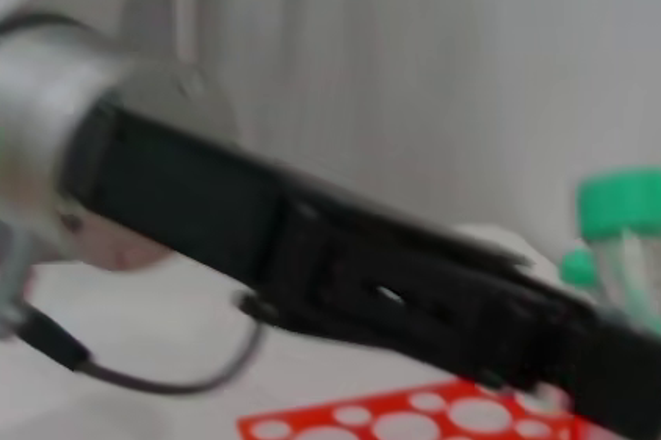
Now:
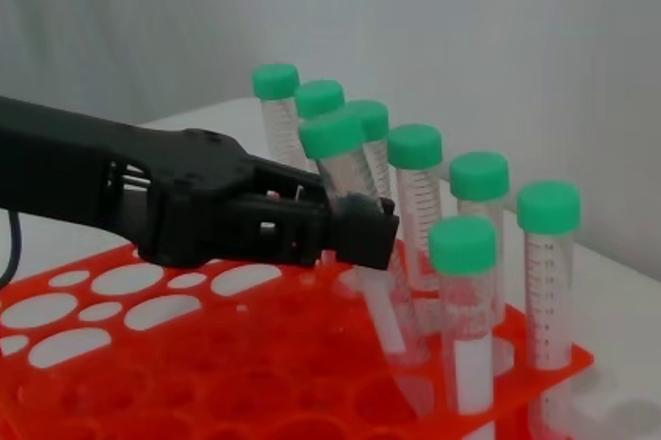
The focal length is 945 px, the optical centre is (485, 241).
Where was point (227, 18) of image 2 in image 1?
[483, 146]
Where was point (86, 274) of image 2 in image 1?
[367, 414]
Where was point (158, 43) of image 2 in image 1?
[405, 148]
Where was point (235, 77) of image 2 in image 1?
[474, 200]
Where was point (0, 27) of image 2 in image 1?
[249, 88]
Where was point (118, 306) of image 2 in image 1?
out of view
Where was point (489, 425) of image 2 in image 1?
out of view
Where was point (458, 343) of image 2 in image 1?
out of view
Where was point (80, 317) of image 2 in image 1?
out of view
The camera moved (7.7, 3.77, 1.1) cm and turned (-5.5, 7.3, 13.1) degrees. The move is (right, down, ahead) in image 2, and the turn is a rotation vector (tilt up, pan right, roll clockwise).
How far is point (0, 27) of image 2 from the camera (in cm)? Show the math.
Match in image 1: (249, 88)
Lens distortion: too large to triangulate
Depth ≈ 120.0 cm
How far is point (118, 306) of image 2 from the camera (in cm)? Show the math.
Match in image 1: out of view, so can't triangulate
Depth ≈ 39.8 cm
